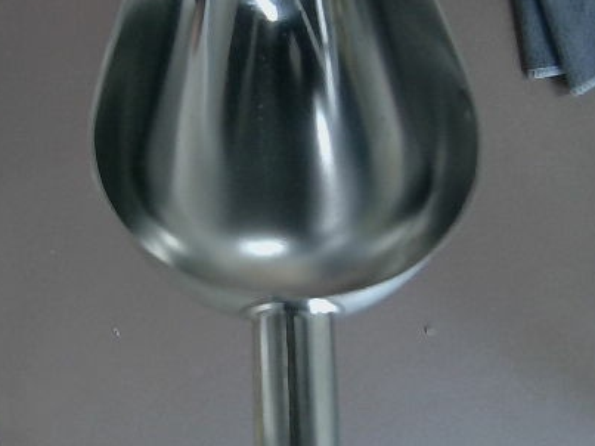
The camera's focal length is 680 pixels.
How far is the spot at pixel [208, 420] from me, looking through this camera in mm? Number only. 410
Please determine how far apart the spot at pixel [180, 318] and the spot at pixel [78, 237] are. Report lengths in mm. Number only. 76
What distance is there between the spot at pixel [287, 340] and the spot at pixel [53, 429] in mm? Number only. 326
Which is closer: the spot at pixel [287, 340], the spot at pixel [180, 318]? spot at pixel [287, 340]
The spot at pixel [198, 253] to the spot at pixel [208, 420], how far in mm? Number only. 315
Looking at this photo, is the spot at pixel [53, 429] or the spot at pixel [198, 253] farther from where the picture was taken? spot at pixel [53, 429]
